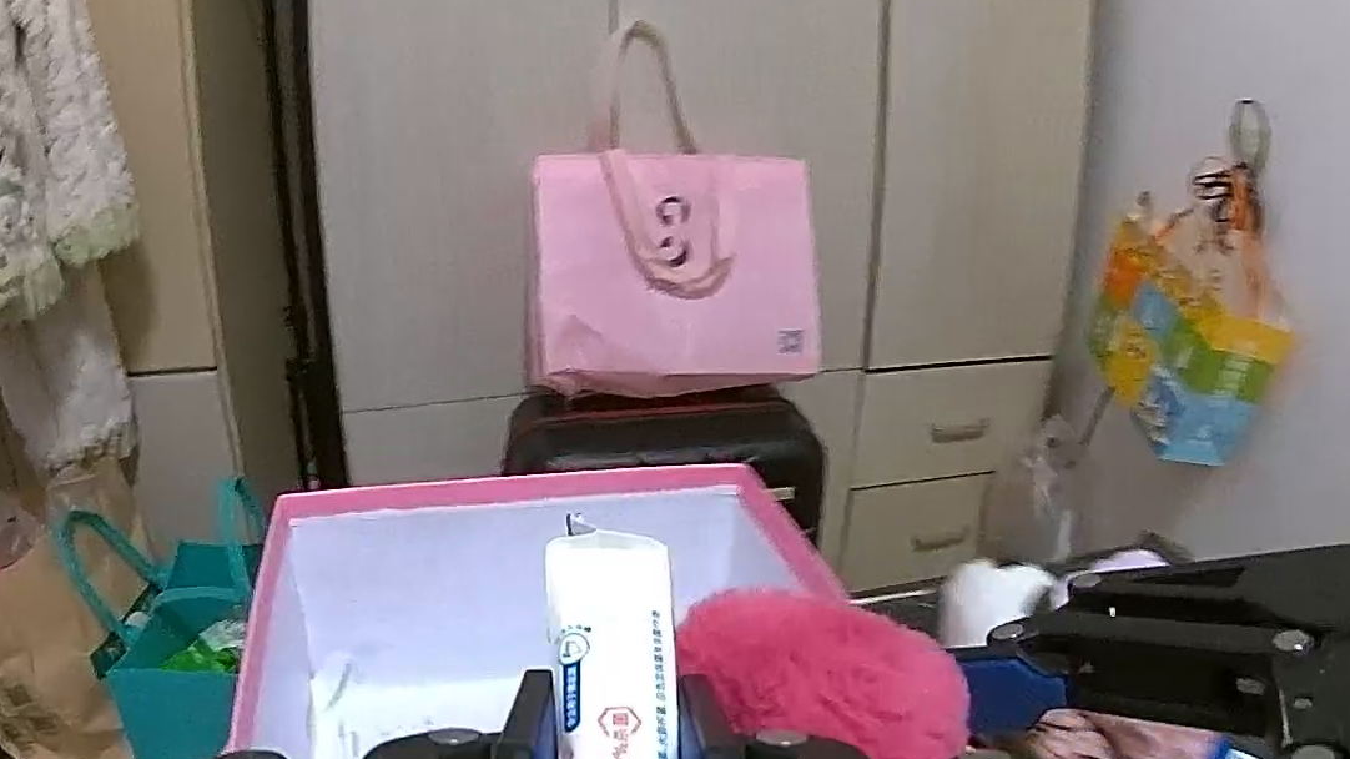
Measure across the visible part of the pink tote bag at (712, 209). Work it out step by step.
True size ≈ 31.3 cm
Edge pixels: (534, 209), (809, 209)
Size in the image = 809 - 534 = 275 px
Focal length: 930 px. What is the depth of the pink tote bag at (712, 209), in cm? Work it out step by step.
Depth = focal length * true size / size in the image = 930 * 31.3 / 275 = 105.9 cm
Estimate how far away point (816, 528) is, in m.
1.059
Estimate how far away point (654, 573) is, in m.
0.153
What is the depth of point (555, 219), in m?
0.993
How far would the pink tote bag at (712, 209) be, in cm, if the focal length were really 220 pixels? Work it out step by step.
Depth = focal length * true size / size in the image = 220 * 31.3 / 275 = 25.0 cm
